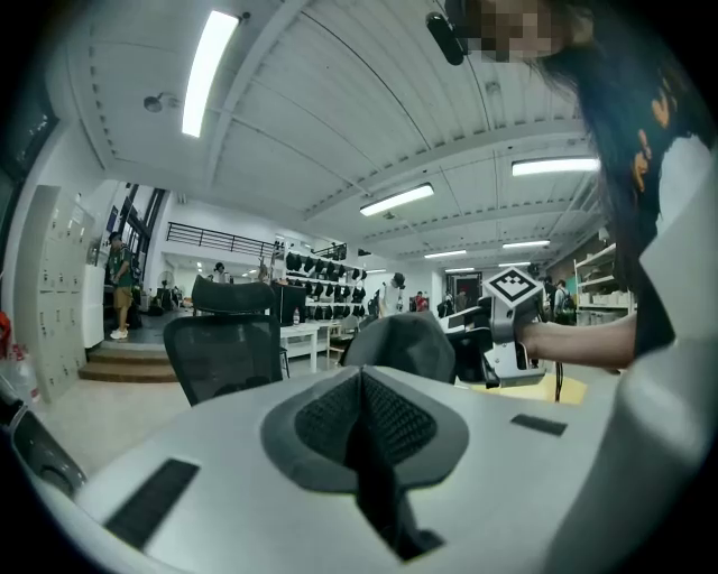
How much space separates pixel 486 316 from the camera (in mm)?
198

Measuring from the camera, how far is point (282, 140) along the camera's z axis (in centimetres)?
150.5

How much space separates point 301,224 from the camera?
355.7 cm

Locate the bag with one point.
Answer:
(404, 341)

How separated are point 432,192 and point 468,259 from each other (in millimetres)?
4115

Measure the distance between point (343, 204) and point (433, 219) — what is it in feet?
6.321

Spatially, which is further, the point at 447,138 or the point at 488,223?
the point at 488,223

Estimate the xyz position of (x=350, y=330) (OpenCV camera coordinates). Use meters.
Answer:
(-0.141, 0.864, 3.136)

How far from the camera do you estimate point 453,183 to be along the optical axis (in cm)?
211.7

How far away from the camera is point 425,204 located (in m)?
2.797

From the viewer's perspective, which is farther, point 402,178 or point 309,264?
point 309,264

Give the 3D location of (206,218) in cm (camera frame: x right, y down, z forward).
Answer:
(-590.5, -261.8, 505.2)

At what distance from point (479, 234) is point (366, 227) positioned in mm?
2946

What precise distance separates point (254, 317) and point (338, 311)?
259.2 centimetres

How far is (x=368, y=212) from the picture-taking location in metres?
2.580

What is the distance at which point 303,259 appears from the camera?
2.710 metres

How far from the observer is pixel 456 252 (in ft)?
14.120

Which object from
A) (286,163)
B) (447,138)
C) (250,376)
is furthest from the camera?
(286,163)
